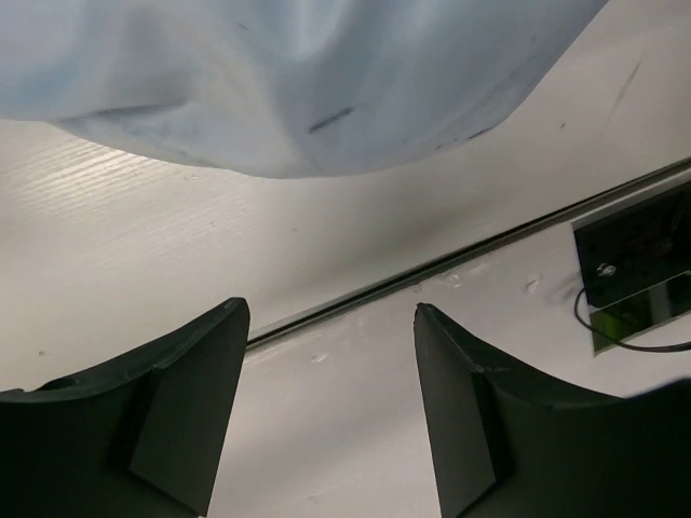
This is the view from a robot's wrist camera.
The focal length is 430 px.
(1) The black plate at <637, 253>, left of the hand or right of it? Tell me briefly.
Solution: Pretty sure it's right.
(2) Along the approach direction, how far must the gripper still advance to reach the black plate at <637, 253>? (in mm) No need to be exact. Tell me briefly.
Solution: Looks like 140 millimeters.
